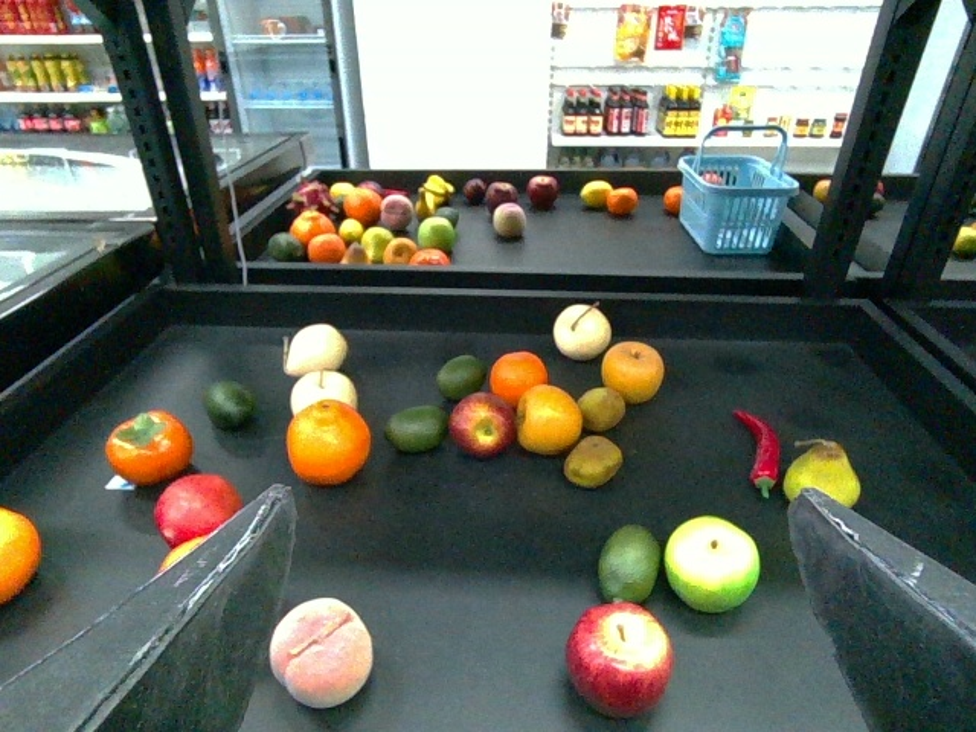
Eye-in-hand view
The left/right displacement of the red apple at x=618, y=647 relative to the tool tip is 3.7 inches right.
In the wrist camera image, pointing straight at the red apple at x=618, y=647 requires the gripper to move down.
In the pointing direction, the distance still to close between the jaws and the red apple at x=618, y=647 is 8.9 inches.
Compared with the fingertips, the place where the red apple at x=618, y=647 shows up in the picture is lower.
